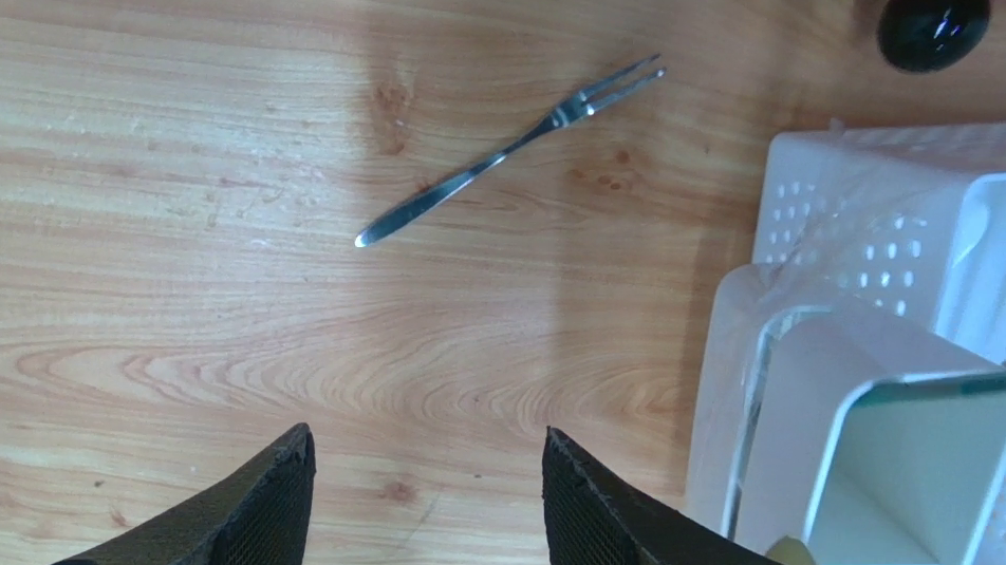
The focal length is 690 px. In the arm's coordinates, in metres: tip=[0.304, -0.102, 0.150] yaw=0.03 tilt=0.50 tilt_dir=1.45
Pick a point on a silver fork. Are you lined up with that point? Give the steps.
Silver fork: at (592, 98)
Going straight down, the gripper lands at: (402, 271)
Offset right in the picture ≈ 0.072 m
Offset up in the picture ≈ 0.067 m
Picture right, in the arm's axes = (cos(yaw), sin(yaw)) = (cos(0.03), sin(0.03)) = (1.000, 0.030)
Picture up, in the arm's axes = (-sin(yaw), cos(yaw)) = (-0.030, 1.000)
Move = offset right × picture right + offset up × picture up = 0.072 × (1.000, 0.030) + 0.067 × (-0.030, 1.000) = (0.070, 0.069) m
Target = tip + move = (0.304, -0.102) + (0.070, 0.069) = (0.374, -0.033) m
Length of the move = √(0.070² + 0.069²) = 0.098 m
Lined up (within 0.02 m)? 0.098 ≥ 0.02, so no
